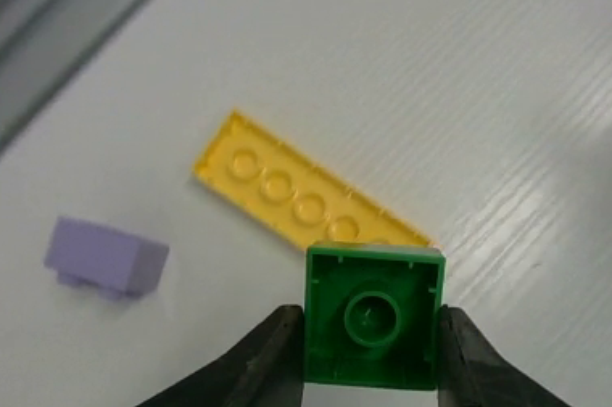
Operator: To put the pale purple lego seen at (110, 259) on the opposite side of the long yellow lego seen at (247, 164) in the camera's view, should it be moved left or right?
Robot: right
Operator: Relative to the green lego seen at (372, 293), does the pale purple lego seen at (110, 259) belong to the background or the foreground of the shot?
Robot: the background
Operator: In image coordinates where x increases rightward, what sign, negative or positive, does the horizontal displacement from the green lego seen at (372, 293) to the long yellow lego seen at (247, 164) have?
Robot: negative
Operator: In Hebrew reading order, which of the green lego seen at (372, 293) or the pale purple lego seen at (110, 259) would be read first?
Robot: the green lego
Operator: In standard image coordinates, where y grows downward, which of the green lego seen at (372, 293) or the long yellow lego seen at (247, 164) has the smaller y value?
Robot: the long yellow lego
